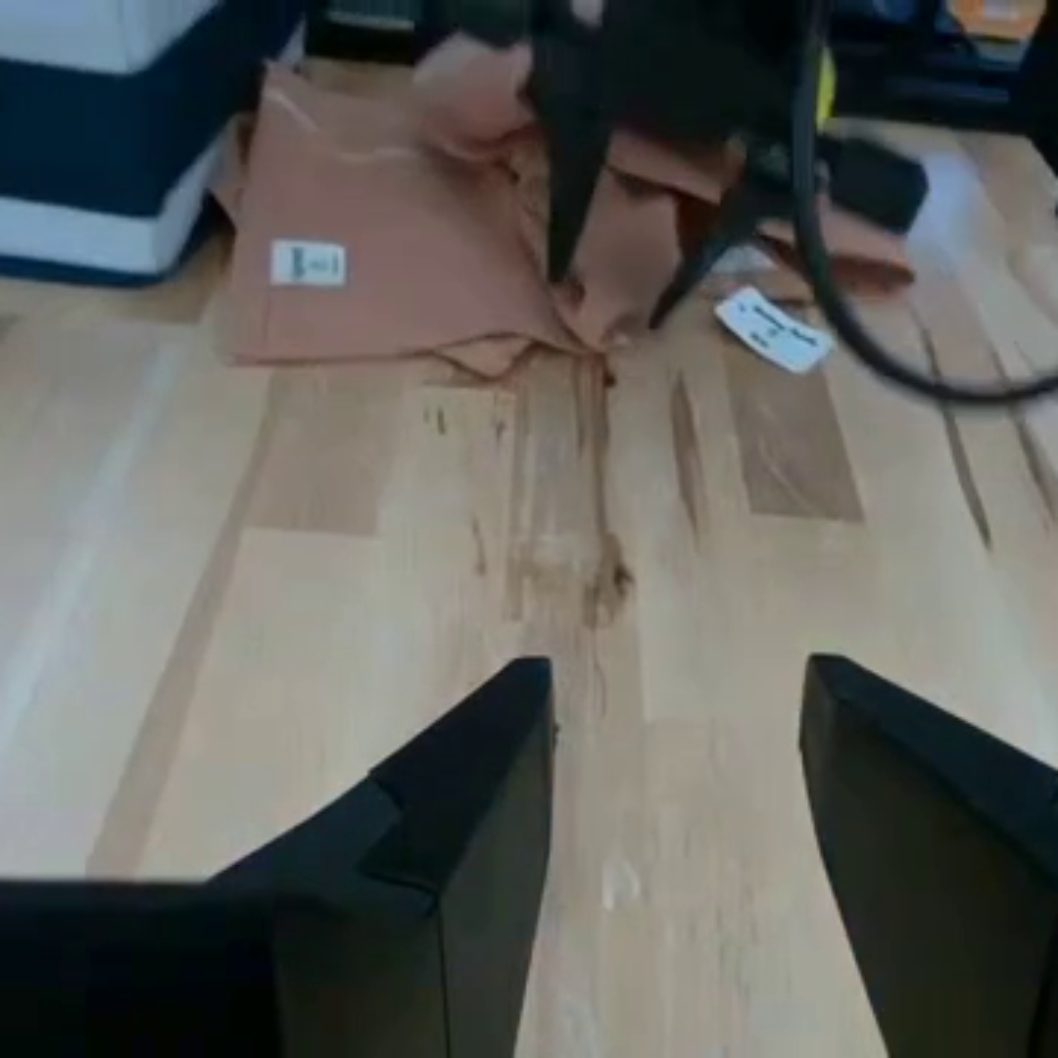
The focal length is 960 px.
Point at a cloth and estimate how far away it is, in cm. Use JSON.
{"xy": [401, 177], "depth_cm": 46.9}
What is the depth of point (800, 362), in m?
0.427
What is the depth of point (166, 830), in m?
0.254
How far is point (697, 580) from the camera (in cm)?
33.5
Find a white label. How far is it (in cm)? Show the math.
Pixel: (780, 339)
Opposite edges: (725, 301), (819, 361)
Size in the image = √((819 − 725)² + (361 − 301)²) = 112 px
True size ≈ 5.4 cm
Depth = focal length × true size / size in the image = 960 × 5.4 / 112 = 46.3 cm
